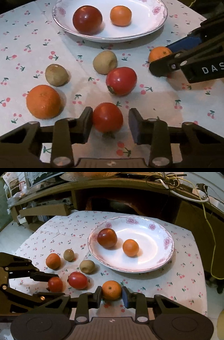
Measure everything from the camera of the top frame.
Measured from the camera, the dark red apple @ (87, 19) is 8.6 inches away.
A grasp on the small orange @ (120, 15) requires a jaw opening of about 1.3 inches.
